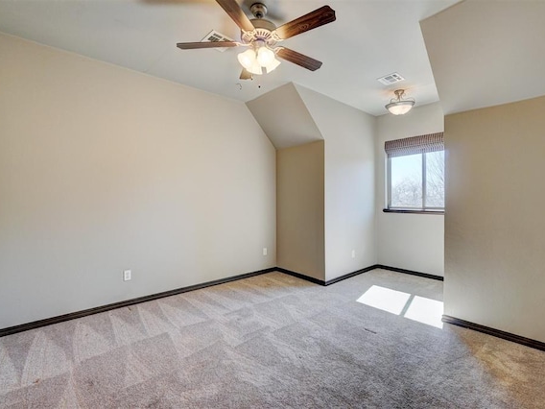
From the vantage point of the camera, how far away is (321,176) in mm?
3933

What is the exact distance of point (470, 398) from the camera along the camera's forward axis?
1.64m

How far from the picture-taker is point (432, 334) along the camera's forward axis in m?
2.43

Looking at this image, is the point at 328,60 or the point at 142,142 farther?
the point at 142,142

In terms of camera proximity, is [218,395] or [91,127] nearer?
[218,395]

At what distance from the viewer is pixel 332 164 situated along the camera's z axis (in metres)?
4.01

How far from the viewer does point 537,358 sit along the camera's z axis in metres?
2.05

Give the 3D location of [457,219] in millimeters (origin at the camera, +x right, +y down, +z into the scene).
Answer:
(1898, 152, 2649)

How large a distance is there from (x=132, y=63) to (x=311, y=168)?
263 centimetres

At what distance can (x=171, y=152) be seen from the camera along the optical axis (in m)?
3.55

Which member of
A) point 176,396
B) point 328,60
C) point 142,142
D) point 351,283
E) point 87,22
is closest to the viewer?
point 176,396

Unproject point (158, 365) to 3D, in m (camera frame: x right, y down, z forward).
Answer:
(-0.88, 1.25, 2.08)

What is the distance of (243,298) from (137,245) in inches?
57.6

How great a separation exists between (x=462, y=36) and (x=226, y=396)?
3.15 metres

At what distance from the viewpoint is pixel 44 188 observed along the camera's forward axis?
2751 mm

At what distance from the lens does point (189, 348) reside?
2.31 metres

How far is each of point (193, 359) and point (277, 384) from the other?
742 millimetres

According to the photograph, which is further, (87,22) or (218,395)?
(87,22)

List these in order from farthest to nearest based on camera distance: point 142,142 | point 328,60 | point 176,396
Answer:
point 142,142 > point 328,60 > point 176,396

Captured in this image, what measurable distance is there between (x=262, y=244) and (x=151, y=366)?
8.68ft

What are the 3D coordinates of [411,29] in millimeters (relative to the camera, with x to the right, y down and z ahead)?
(1206, -1518, 2252)

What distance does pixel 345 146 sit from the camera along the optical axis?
4.21m

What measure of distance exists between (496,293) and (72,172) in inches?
174
